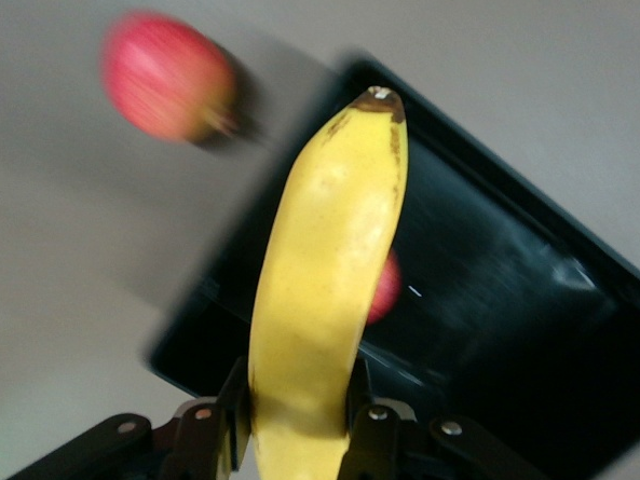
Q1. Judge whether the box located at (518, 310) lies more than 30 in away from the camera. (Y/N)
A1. N

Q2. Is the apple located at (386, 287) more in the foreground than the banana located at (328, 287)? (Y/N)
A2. N

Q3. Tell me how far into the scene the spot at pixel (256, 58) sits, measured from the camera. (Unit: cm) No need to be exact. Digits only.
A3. 31

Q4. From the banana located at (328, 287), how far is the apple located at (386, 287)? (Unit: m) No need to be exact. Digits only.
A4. 0.18

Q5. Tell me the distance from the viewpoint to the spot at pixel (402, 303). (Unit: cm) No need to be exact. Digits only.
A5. 36

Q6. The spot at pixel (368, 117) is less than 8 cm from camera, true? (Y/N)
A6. N

